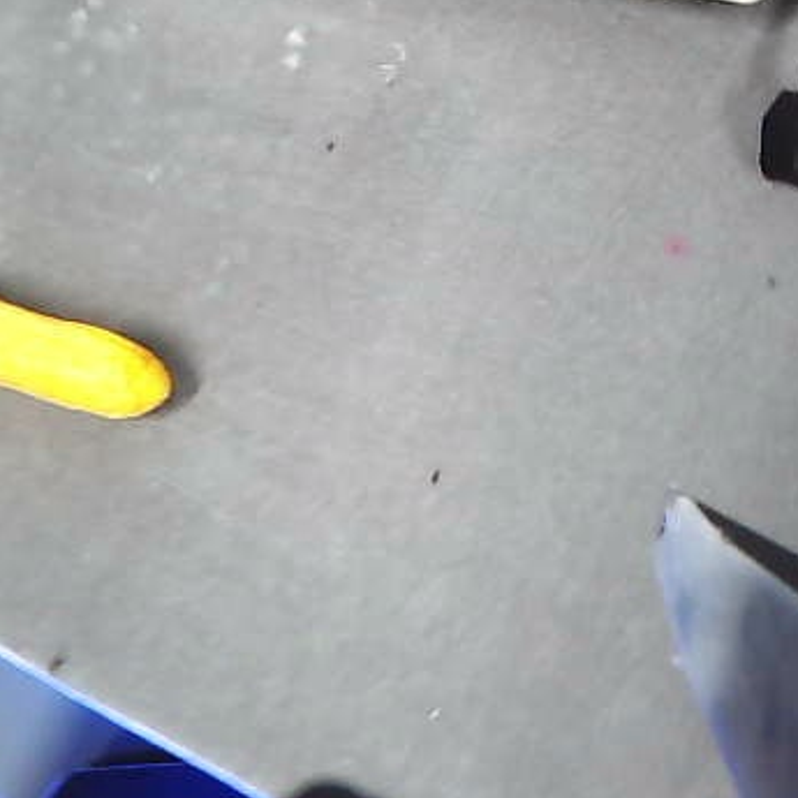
What's the along-axis gap between the gripper tips and the yellow corn cob near column 28, row 348 in millimeters? A rough figure will do.
=> 285
How far to the left or right of where the gripper is pointing is the yellow corn cob near column 28, row 348 in millimeters? A rough figure will do.
=> left: 117
